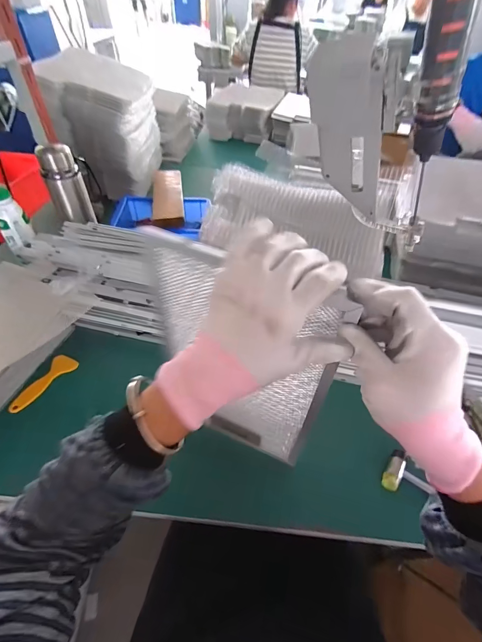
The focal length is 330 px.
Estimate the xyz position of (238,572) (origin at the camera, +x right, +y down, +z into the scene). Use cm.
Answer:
(-0.3, 42.1, 52.6)

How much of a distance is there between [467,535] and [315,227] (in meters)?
0.560

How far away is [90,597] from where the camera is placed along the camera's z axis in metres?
1.018

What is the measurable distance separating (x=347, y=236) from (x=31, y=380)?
2.187 ft

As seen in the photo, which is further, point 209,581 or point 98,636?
point 98,636

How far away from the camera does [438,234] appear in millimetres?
763

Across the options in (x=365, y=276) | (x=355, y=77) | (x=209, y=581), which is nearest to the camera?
(x=355, y=77)

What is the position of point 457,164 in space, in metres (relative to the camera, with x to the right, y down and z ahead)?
(0.554, -0.396, 0.844)

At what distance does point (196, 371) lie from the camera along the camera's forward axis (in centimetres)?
25.3

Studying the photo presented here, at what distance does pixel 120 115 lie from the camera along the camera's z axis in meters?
0.973

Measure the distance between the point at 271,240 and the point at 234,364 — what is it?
100 mm

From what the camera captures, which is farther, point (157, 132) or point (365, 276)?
point (157, 132)

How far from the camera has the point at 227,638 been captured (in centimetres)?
47.0

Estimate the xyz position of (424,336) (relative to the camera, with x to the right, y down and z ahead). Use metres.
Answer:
(0.117, 0.010, 0.204)

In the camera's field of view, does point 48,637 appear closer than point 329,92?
Yes

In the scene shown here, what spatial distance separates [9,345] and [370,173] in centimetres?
64.7

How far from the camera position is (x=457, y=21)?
25.9 centimetres

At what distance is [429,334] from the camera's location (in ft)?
0.667

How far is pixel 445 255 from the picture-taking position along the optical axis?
771mm

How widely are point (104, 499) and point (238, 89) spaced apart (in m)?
1.808

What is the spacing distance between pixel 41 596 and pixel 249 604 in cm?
40.8

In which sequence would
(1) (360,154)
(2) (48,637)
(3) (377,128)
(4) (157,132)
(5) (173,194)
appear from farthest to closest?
(4) (157,132) > (5) (173,194) > (1) (360,154) > (3) (377,128) > (2) (48,637)

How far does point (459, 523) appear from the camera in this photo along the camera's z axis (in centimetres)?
23.9
